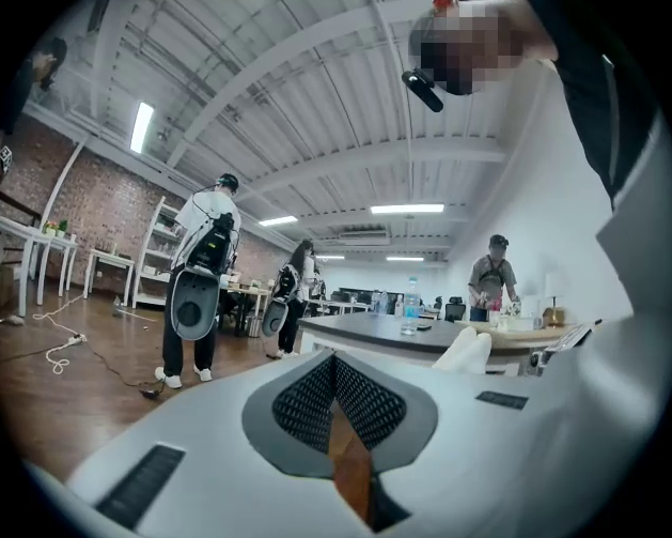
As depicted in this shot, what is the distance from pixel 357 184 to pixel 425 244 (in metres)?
2.897

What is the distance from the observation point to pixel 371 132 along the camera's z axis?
5.618 feet

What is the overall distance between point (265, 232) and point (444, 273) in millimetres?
5500

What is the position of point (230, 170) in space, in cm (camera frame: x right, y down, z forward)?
(-208.7, -194.3, 254.6)

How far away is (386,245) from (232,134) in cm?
441.6

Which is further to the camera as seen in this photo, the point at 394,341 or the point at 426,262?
the point at 426,262

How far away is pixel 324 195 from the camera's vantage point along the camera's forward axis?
3.298 meters

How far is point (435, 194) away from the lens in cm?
267.0

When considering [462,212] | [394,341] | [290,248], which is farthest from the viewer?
[290,248]

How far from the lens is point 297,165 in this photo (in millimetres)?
2391

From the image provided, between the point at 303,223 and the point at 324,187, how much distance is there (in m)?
1.462

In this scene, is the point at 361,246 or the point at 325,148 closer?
the point at 325,148

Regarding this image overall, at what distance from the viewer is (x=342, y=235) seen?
4655 millimetres

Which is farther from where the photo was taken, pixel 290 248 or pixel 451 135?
pixel 290 248

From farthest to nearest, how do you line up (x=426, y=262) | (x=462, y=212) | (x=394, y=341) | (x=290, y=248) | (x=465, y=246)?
(x=290, y=248) → (x=426, y=262) → (x=465, y=246) → (x=462, y=212) → (x=394, y=341)

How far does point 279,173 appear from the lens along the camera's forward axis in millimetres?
2544

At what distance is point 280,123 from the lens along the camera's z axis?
1650 millimetres

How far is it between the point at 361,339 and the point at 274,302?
1.587m

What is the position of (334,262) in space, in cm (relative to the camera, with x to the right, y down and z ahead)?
(-3.7, -21.8, 541.7)

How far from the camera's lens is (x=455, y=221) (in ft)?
11.047

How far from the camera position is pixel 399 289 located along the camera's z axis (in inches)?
180.60

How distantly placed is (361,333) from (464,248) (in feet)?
14.361

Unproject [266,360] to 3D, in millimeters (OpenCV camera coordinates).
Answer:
(-788, 1051, 1613)
